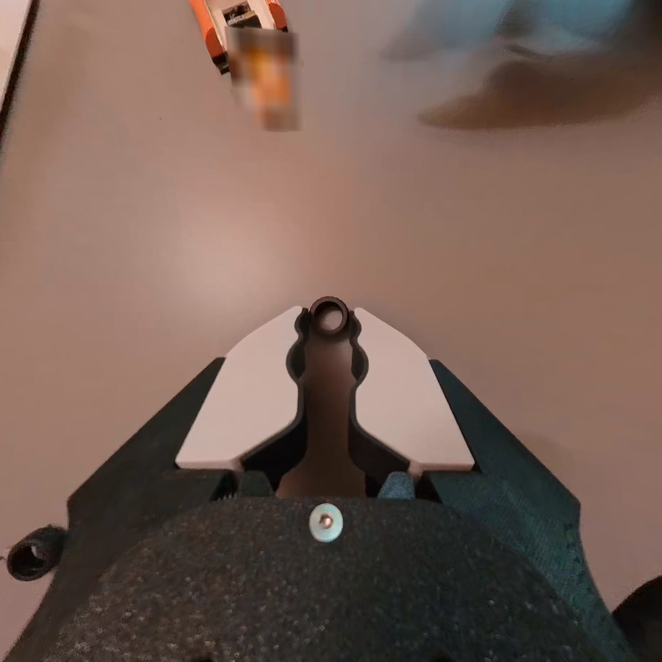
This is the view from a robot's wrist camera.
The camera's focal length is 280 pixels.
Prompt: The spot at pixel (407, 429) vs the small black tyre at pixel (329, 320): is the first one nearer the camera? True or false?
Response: true

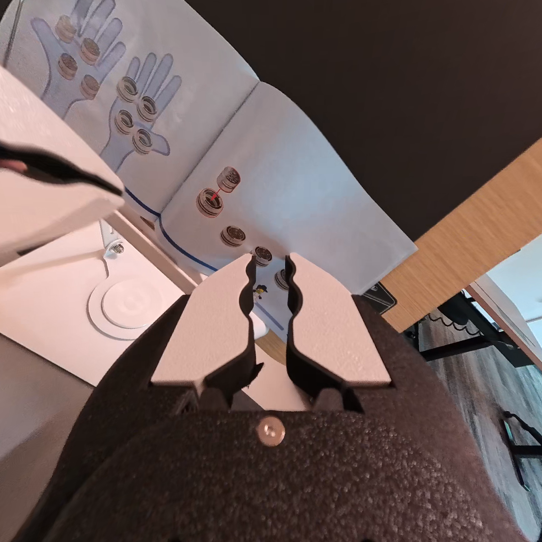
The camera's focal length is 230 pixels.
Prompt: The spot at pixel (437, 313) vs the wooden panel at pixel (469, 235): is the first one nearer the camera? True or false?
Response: false

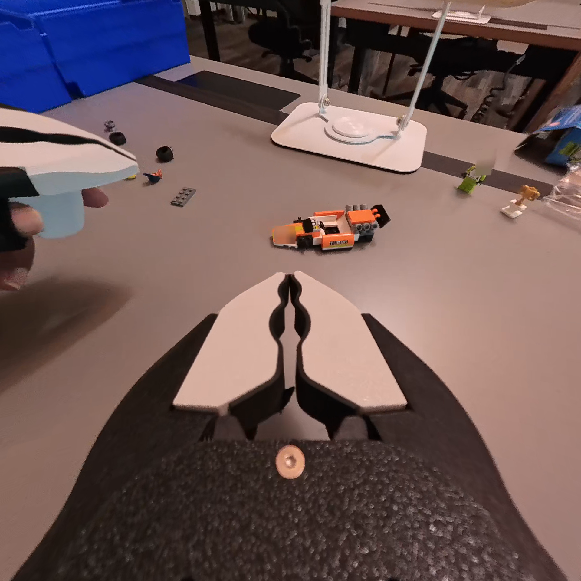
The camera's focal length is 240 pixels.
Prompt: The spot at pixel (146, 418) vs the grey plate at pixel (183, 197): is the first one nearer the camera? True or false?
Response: true

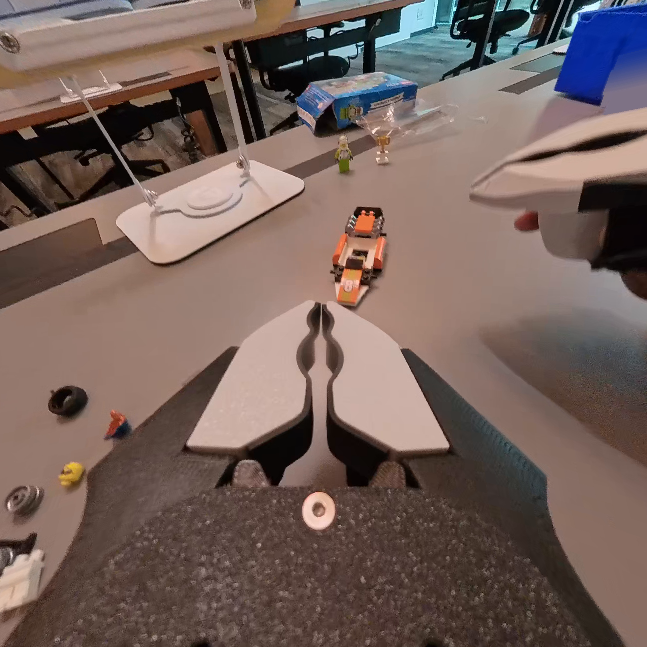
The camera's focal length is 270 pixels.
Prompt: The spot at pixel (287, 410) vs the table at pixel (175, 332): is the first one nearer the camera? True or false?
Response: true

